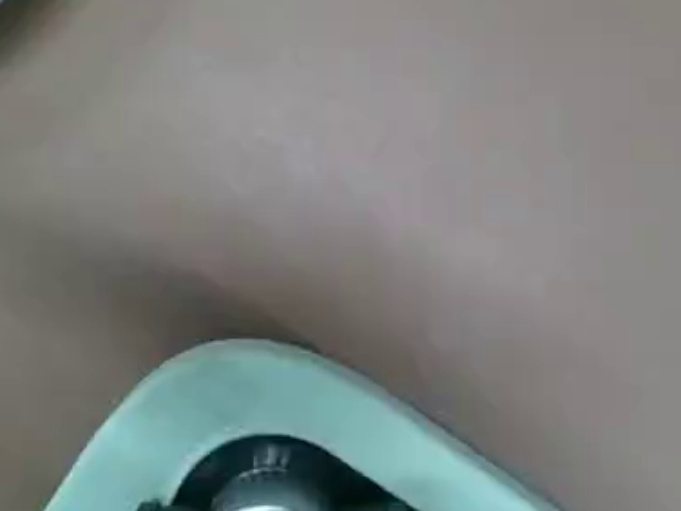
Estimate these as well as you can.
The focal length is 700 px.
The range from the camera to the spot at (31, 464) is 0.219 m.
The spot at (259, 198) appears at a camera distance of 0.218 m.
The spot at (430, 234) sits 0.221 m from the camera.
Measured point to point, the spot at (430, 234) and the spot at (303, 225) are 0.040 m apart.
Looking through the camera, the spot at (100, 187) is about 0.216 m away.
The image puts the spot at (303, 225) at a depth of 0.219 m.
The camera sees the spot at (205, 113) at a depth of 0.217 m.
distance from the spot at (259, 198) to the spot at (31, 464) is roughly 0.114 m
